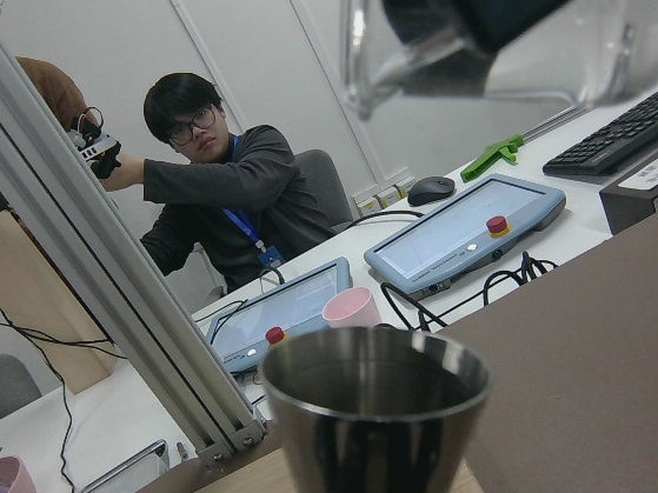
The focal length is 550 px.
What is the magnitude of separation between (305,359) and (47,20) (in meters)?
2.289

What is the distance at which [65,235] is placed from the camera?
1.446ft

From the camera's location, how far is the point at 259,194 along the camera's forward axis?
4.356ft

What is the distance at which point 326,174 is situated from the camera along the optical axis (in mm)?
1598

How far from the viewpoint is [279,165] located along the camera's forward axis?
1.383 m

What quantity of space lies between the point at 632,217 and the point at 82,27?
207.5 centimetres

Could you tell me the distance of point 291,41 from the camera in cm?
222.9

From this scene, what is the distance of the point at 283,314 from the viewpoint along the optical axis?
3.069ft

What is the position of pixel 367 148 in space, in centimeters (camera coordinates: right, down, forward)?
(17.0, -42.9, 241.9)

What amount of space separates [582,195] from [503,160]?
0.969ft

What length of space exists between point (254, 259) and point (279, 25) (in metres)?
1.191

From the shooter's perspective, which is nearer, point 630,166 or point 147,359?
point 147,359

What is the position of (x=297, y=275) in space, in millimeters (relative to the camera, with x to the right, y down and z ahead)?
(-65, 60, 1116)

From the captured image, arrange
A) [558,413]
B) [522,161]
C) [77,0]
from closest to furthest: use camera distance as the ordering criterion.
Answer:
[558,413] → [522,161] → [77,0]

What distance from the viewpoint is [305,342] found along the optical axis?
9.00 inches

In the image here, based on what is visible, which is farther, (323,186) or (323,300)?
(323,186)

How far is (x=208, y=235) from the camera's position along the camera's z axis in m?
1.459

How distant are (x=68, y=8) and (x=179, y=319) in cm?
202.6

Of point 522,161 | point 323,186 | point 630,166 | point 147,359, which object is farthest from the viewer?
point 323,186

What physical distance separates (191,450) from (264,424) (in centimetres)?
28.2

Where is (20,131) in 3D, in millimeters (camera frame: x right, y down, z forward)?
(-233, -87, 412)

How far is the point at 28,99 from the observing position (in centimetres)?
40.8

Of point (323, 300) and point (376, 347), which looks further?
point (323, 300)
